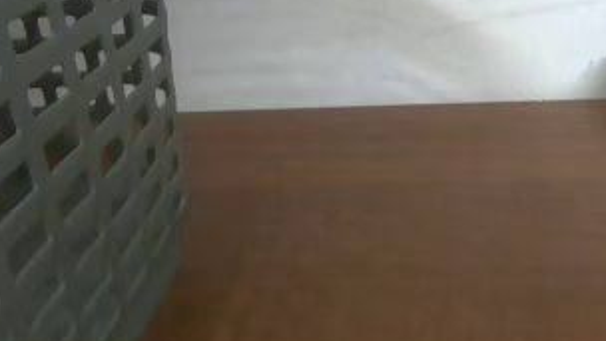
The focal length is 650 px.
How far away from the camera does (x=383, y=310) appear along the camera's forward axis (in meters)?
0.367

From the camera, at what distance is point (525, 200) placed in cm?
44.6

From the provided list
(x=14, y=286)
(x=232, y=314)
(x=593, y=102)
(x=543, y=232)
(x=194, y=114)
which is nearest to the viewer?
(x=14, y=286)

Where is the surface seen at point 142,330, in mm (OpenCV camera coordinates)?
(-86, 87, 365)

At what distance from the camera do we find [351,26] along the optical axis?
60.5 centimetres

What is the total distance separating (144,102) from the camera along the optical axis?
33.9 cm

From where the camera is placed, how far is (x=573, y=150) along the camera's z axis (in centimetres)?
50.1

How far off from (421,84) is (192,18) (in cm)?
22.5

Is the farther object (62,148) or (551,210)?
(551,210)

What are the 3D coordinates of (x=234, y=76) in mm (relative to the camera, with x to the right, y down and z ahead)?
(-64, -91, 651)

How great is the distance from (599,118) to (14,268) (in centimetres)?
48.1

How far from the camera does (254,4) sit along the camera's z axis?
613mm

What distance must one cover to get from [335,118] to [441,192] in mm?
170

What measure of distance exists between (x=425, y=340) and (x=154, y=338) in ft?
0.498

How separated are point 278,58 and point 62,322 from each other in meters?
0.405

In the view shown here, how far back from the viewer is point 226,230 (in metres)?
0.465

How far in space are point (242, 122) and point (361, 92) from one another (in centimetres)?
11.8

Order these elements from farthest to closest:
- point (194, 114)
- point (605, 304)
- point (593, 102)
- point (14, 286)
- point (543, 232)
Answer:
point (194, 114)
point (593, 102)
point (543, 232)
point (605, 304)
point (14, 286)

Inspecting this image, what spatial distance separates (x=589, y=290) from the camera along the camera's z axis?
1.168 feet

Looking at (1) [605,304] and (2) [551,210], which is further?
(2) [551,210]

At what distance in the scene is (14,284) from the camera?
23.7 centimetres

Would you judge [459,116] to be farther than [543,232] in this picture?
Yes

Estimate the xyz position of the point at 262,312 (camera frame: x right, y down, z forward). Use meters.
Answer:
(-0.022, 0.082, 0.380)
